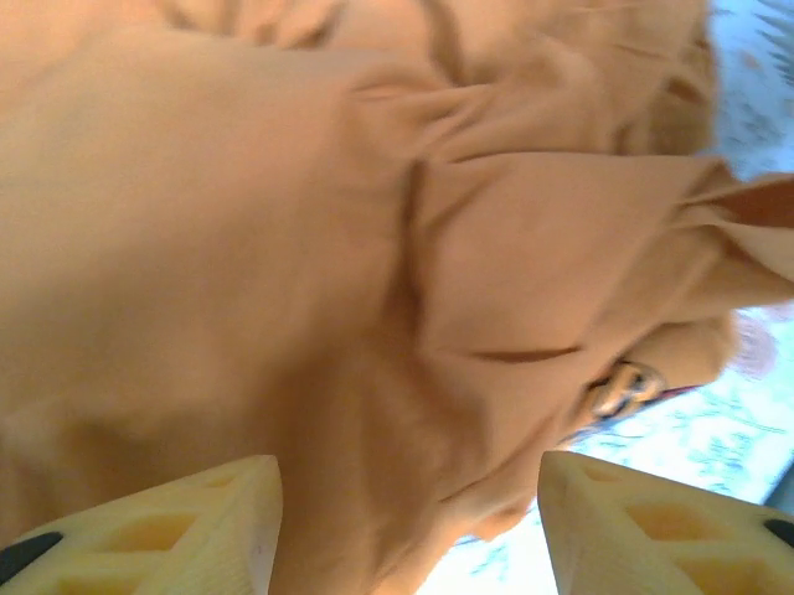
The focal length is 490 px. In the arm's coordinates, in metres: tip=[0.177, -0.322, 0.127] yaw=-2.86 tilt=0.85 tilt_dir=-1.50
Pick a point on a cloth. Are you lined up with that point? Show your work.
Cloth: pixel (351, 238)
Spot straight below the gripper: (361, 481)
Error right in the picture ~ -0.007 m
Error up in the picture ~ 0.081 m
Picture right, in the arm's axes = (cos(yaw), sin(yaw)) = (cos(-2.86), sin(-2.86)) = (-0.961, -0.278)
Picture up, in the arm's axes = (-sin(yaw), cos(yaw)) = (0.278, -0.961)
Move = error right * picture right + error up * picture up = -0.007 * (-0.961, -0.278) + 0.081 * (0.278, -0.961) = (0.029, -0.076) m
Target = tip + move = (0.177, -0.322) + (0.029, -0.076) = (0.206, -0.398) m
Length of the move = sqrt(0.029**2 + (-0.076)**2) = 0.081 m
Lined up (within 0.02 m)? 0.081 >= 0.02, so no
